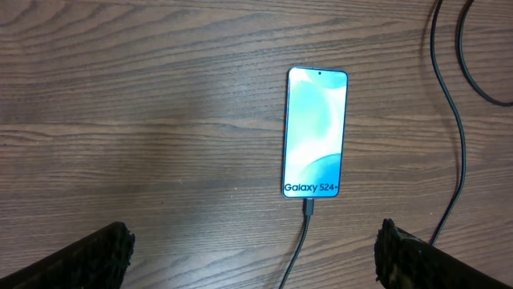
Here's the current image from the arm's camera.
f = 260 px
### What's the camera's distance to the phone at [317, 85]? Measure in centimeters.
31.1 centimeters

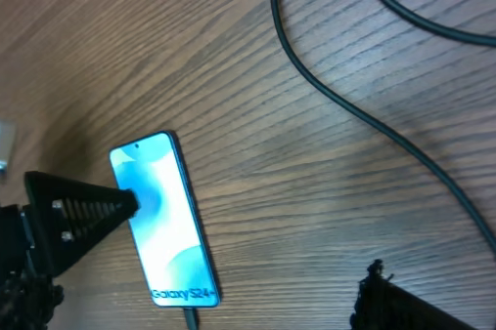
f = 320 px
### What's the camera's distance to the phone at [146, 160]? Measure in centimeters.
27.7 centimeters

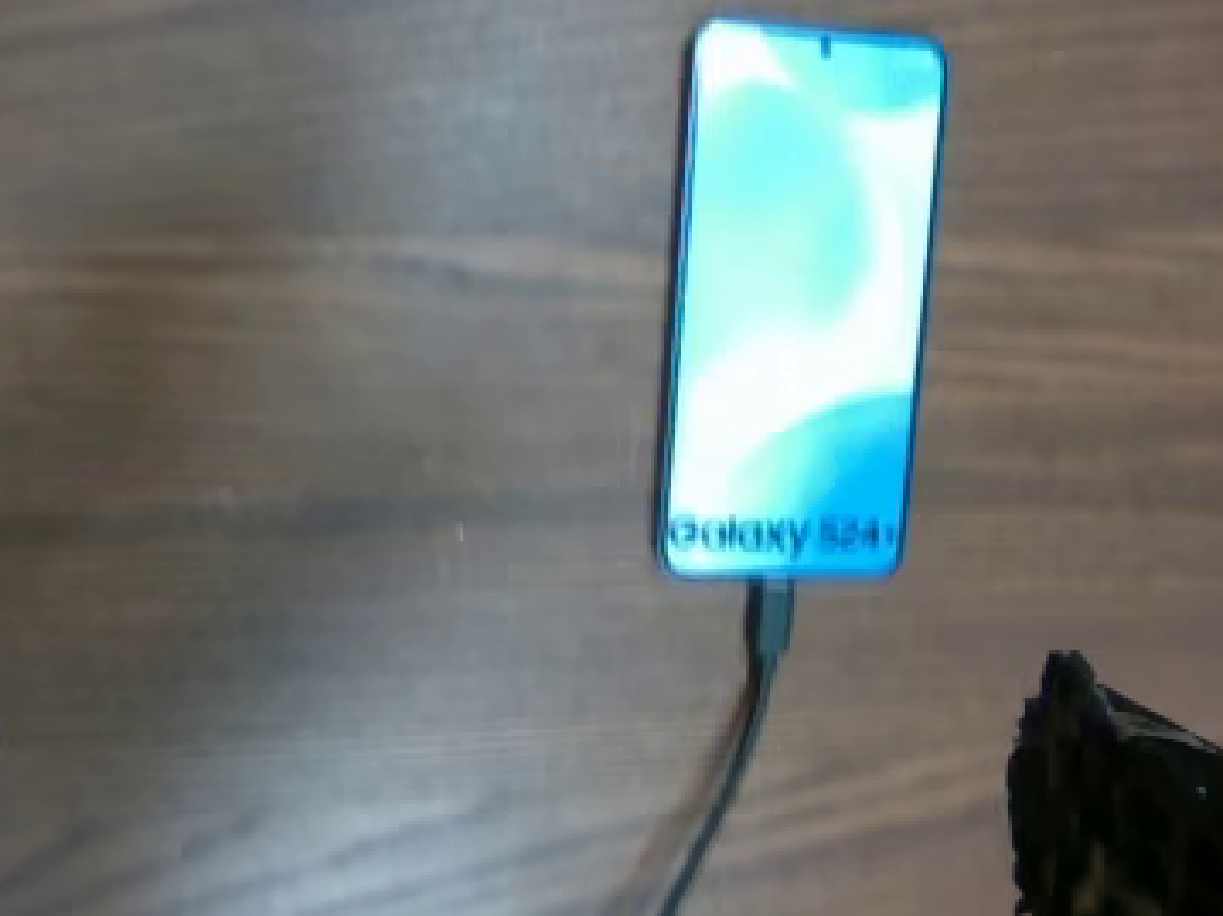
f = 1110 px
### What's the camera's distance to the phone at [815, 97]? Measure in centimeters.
31.0 centimeters

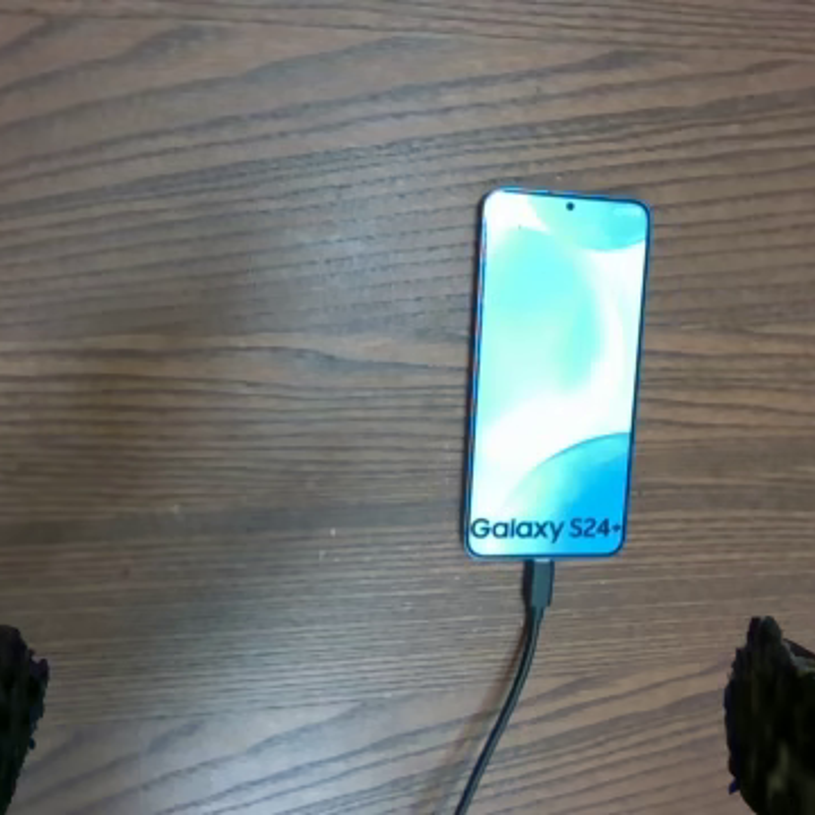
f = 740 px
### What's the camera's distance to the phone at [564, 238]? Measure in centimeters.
31.1 centimeters

